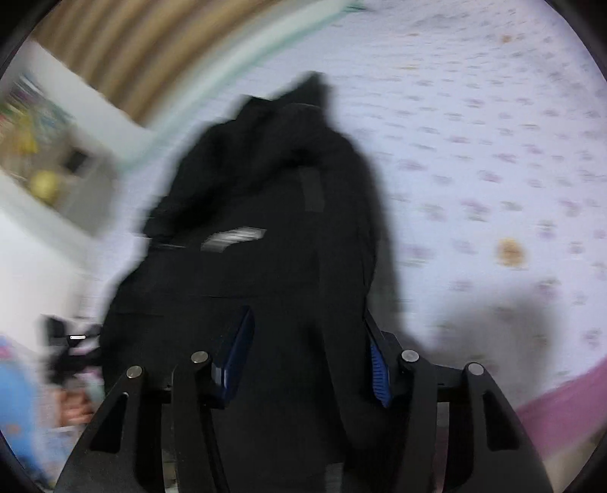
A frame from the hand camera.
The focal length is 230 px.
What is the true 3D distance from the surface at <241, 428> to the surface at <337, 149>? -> Close to 24.0 centimetres.
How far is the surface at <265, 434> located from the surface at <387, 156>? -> It's about 25.6 centimetres.
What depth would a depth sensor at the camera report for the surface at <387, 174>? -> 19.4 centimetres or so.
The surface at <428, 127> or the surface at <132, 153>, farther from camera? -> The surface at <132, 153> is further.
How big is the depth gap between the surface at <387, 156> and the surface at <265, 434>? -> Around 8.1 centimetres, I think.
